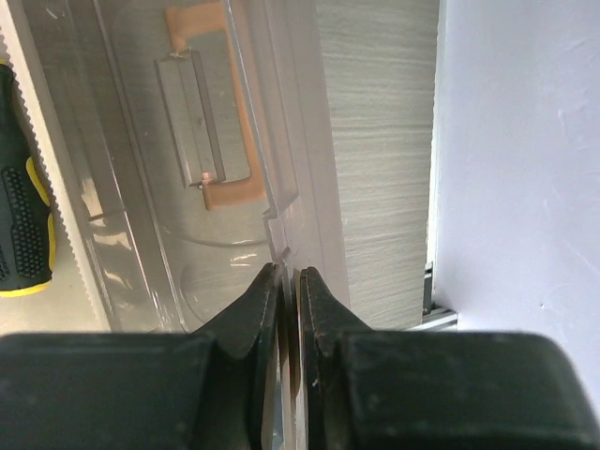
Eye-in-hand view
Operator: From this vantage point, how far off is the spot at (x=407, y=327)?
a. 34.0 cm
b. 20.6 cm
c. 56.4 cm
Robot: c.
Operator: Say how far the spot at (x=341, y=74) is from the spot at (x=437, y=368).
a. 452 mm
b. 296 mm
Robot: a.
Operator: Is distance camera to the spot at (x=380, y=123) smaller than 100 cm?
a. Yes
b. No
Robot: a.
